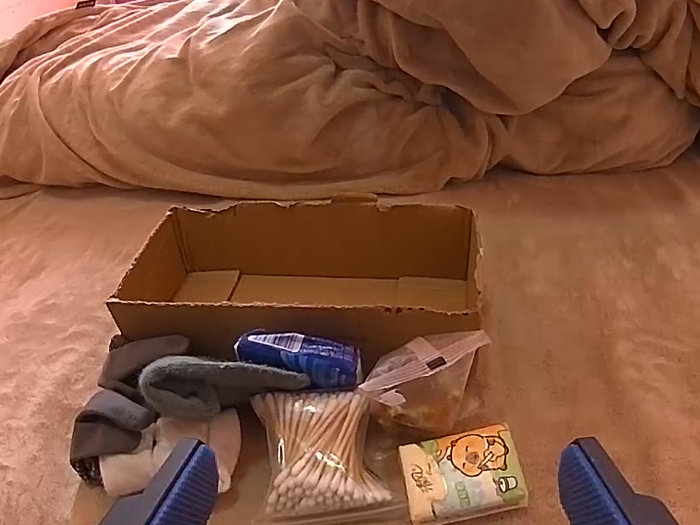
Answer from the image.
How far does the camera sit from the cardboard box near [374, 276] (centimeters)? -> Maybe 42.9 centimeters.
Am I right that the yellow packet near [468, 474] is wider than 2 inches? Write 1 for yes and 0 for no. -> 1
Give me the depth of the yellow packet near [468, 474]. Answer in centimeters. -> Somewhere near 26.7 centimeters.
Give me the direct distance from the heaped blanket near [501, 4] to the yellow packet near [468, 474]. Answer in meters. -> Roughly 0.370 meters.
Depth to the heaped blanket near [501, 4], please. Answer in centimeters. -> 38.7 centimeters, roughly.
